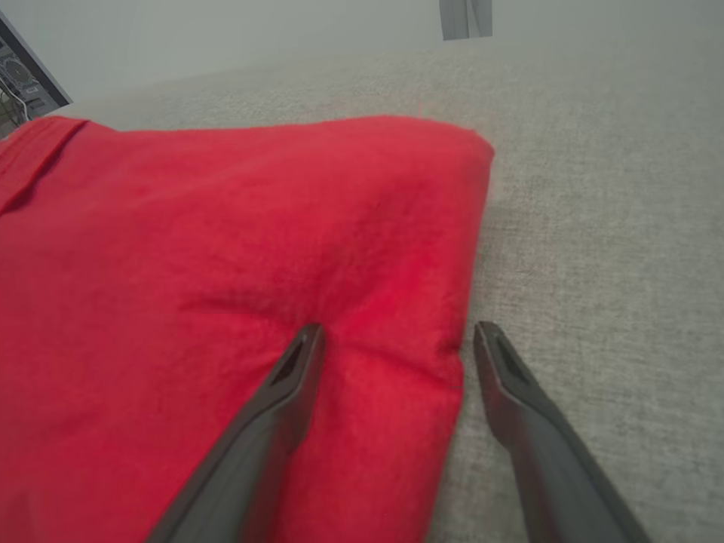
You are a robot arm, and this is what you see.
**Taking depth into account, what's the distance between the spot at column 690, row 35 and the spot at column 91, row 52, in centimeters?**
I'd say 111.3 centimeters.

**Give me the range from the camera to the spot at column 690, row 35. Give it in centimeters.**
Estimated at 20.3 centimeters.

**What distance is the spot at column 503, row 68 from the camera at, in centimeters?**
Somewhere near 22.3 centimeters.

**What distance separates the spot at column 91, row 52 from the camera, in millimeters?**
Roughly 899 millimeters from the viewpoint.

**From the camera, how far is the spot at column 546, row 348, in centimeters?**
That's 9.7 centimeters.

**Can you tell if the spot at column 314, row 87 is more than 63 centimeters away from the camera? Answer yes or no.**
No

